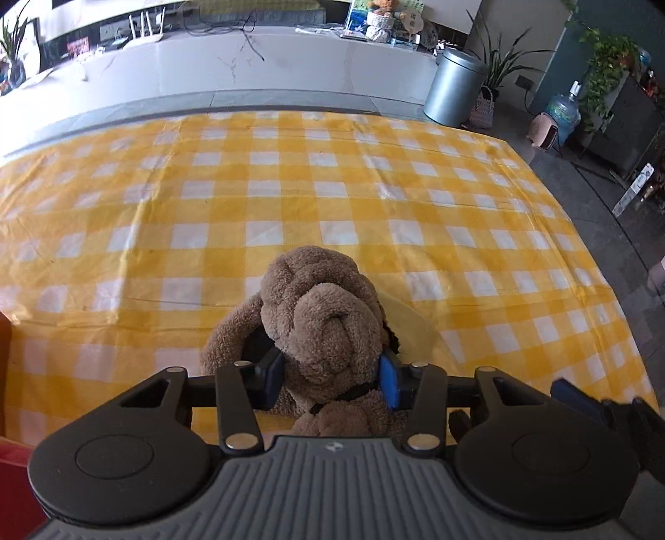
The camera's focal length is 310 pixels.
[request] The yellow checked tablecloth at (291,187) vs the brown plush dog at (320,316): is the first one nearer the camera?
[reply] nope
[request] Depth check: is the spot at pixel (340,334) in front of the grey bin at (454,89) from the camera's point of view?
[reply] yep
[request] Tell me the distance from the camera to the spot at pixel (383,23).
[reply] approximately 115.6 centimeters
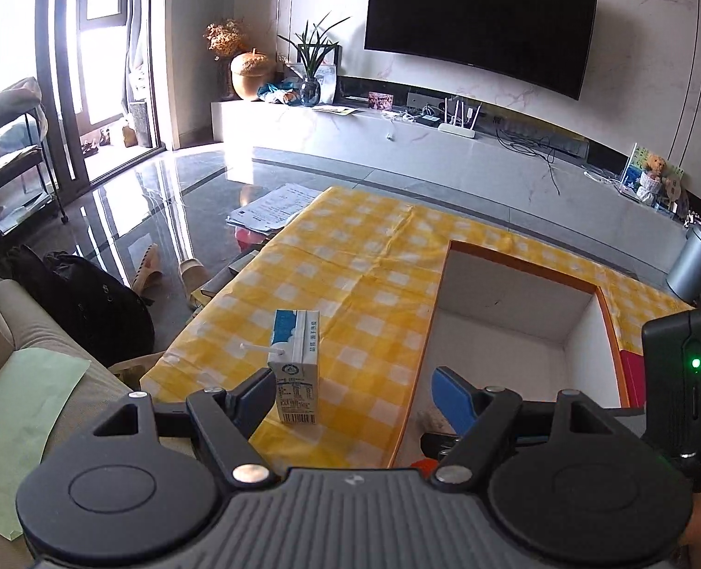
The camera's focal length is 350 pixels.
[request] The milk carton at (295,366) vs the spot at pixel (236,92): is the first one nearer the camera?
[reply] yep
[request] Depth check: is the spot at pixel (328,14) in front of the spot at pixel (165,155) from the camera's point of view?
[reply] yep
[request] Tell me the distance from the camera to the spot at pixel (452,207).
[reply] approximately 161.6 centimeters
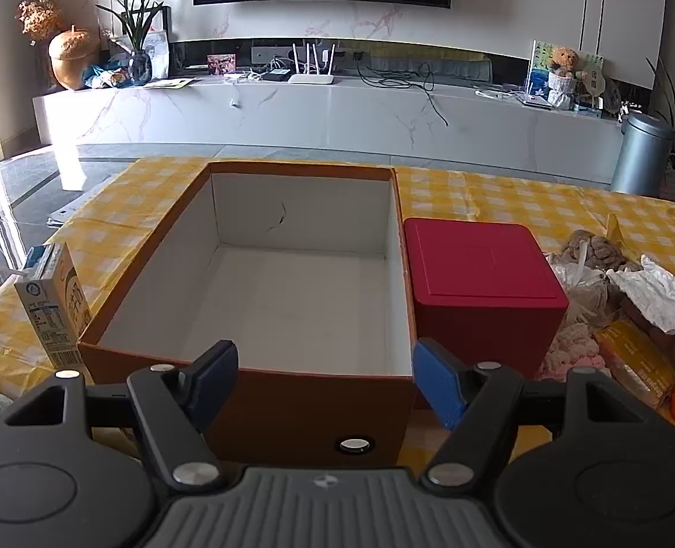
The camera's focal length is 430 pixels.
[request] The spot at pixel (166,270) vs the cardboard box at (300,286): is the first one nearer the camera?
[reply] yep
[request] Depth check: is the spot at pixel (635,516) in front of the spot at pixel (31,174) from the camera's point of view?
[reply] yep
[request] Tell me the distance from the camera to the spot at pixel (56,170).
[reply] approximately 176.9 centimeters
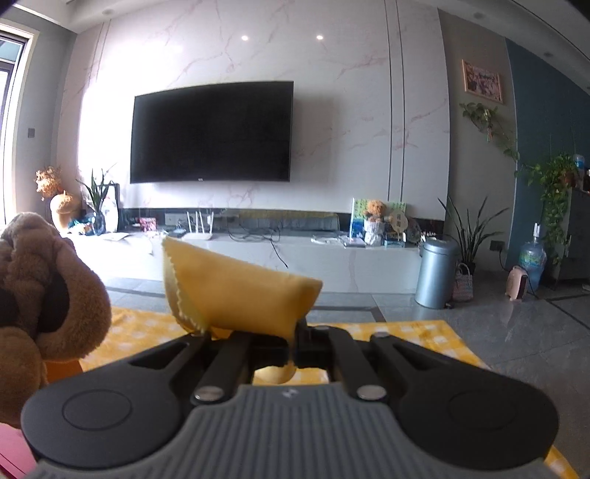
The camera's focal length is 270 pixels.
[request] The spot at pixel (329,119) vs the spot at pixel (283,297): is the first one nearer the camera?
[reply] nope
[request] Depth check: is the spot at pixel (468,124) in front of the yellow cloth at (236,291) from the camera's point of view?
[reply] nope
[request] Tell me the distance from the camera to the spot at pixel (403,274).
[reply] approximately 171.4 centimeters
